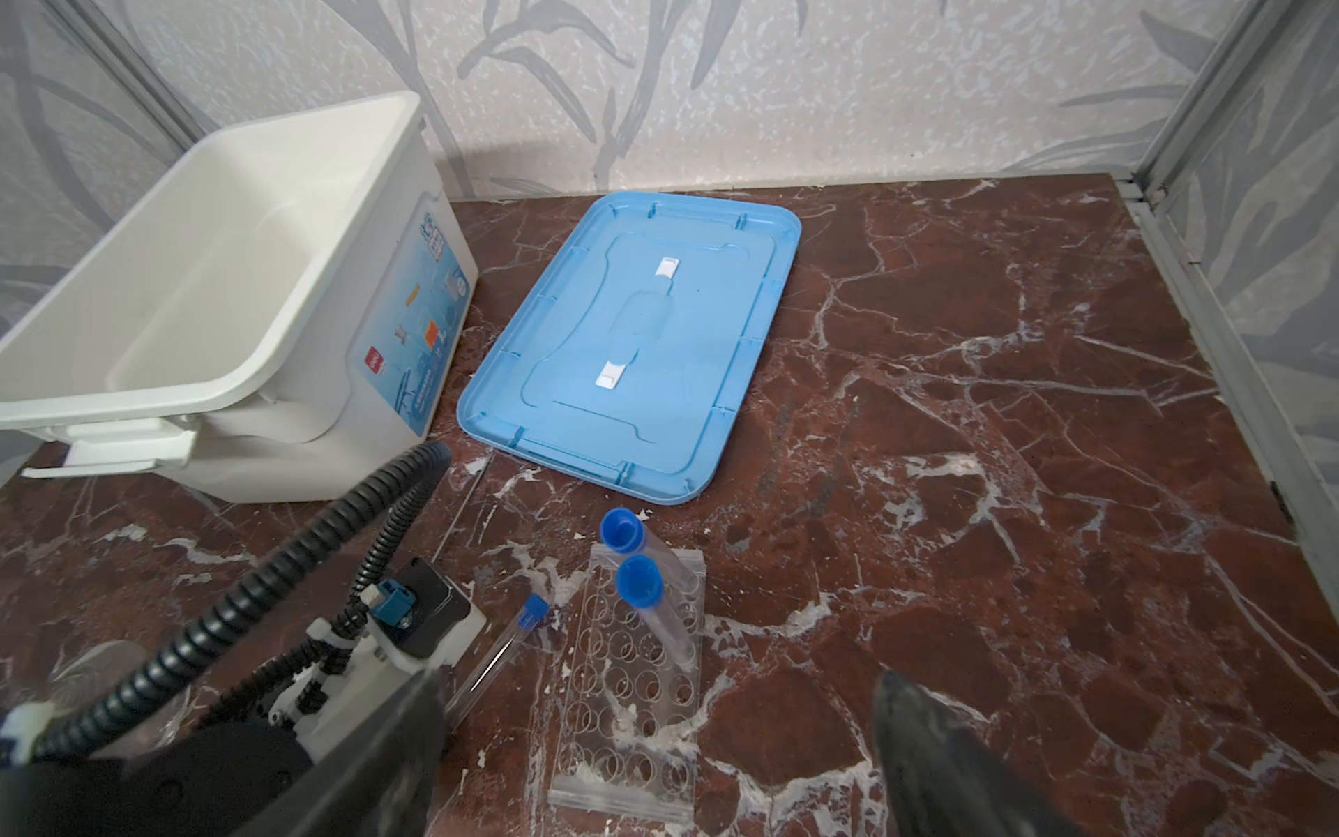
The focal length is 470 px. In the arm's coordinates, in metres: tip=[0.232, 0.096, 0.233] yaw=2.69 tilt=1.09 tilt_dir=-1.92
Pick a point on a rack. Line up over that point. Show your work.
Rack: pixel (630, 689)
Where the gripper would land: (719, 744)
Gap right in the picture ~ -0.054 m
Gap up in the picture ~ 0.028 m
Picture right, in the arm's axes = (cos(yaw), sin(yaw)) = (cos(2.69), sin(2.69)) = (-0.900, 0.436)
Picture up, in the arm's axes = (-sin(yaw), cos(yaw)) = (-0.436, -0.900)
Move = gap right * picture right + gap up * picture up = -0.054 * (-0.900, 0.436) + 0.028 * (-0.436, -0.900) = (0.036, -0.049) m
Goal = tip + move = (0.232, 0.096) + (0.036, -0.049) = (0.268, 0.047) m
Length of the move = sqrt(0.036**2 + (-0.049)**2) = 0.061 m
Lined up before the move (within 0.02 m)? 0.061 >= 0.02, so no
